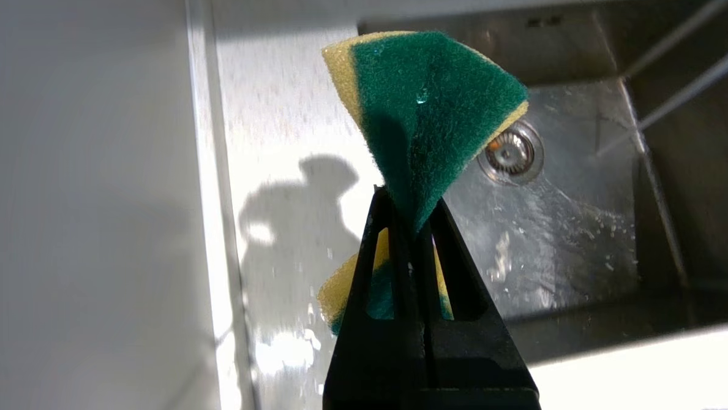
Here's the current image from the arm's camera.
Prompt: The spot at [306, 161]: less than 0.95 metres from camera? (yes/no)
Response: yes

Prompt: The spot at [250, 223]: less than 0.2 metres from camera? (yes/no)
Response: no

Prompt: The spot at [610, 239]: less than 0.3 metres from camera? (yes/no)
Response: no

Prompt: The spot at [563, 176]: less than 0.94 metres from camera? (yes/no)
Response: yes

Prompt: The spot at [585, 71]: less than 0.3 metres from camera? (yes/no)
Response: no

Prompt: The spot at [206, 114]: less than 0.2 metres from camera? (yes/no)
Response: no

